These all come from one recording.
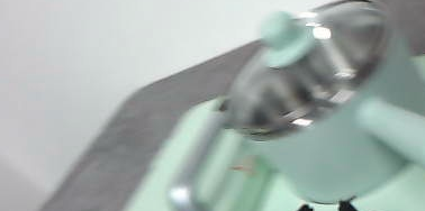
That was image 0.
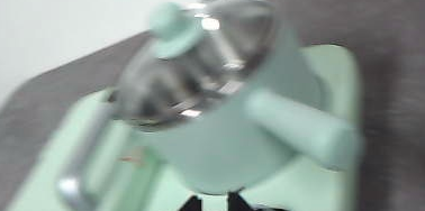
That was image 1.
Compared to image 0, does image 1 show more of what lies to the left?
no

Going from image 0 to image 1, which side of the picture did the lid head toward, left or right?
left

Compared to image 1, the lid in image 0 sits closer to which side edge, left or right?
right

